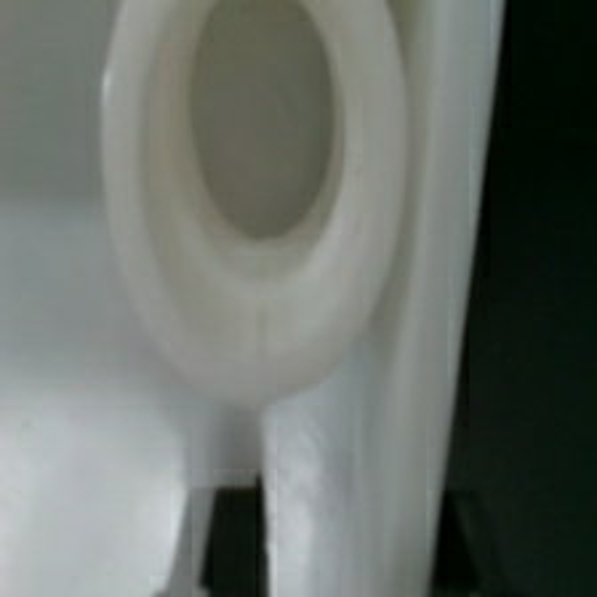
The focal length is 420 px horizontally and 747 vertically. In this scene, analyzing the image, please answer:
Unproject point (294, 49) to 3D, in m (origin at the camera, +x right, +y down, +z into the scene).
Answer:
(-0.001, -0.024, 0.074)

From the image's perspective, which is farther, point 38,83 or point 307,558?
point 307,558

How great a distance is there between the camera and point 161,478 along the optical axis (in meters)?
0.090

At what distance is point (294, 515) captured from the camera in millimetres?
96

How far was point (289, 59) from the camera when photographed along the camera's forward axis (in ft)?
0.243

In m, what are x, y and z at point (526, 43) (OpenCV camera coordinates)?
(0.042, -0.026, 0.079)

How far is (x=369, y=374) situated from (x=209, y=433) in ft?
0.113

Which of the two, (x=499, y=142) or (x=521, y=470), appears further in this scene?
(x=521, y=470)

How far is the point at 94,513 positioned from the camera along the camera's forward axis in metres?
0.090

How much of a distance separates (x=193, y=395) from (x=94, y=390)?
1.9 cm

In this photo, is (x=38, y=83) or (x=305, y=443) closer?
(x=38, y=83)

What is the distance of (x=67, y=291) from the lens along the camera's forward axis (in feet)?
0.261

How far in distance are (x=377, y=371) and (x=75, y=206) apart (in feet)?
0.190

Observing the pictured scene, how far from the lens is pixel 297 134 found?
3.03 inches

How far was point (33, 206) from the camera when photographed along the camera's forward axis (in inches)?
2.98

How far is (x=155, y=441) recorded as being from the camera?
88 mm

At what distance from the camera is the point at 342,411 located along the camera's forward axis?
0.290 ft

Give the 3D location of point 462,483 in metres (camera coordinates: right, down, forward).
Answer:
(0.035, 0.023, 0.092)

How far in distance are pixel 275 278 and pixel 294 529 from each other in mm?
38

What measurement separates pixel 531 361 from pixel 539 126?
29mm
